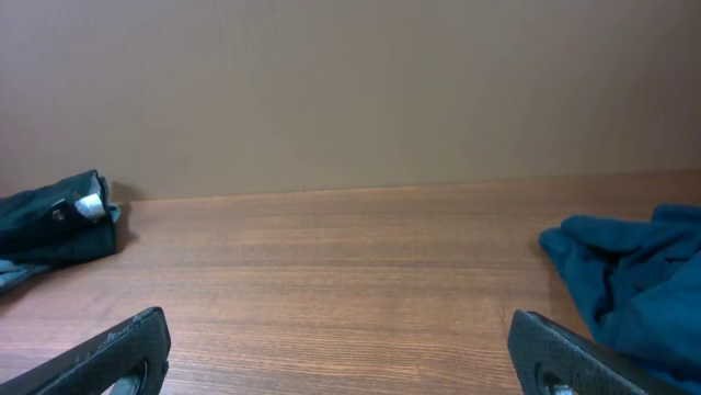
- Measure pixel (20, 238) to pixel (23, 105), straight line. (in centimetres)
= 34.8
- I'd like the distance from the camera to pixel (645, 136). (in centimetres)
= 52.4
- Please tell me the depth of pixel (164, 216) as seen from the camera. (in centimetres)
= 64.7
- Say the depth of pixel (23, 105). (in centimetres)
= 67.8
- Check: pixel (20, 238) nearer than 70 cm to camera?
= Yes
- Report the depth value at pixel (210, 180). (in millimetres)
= 690
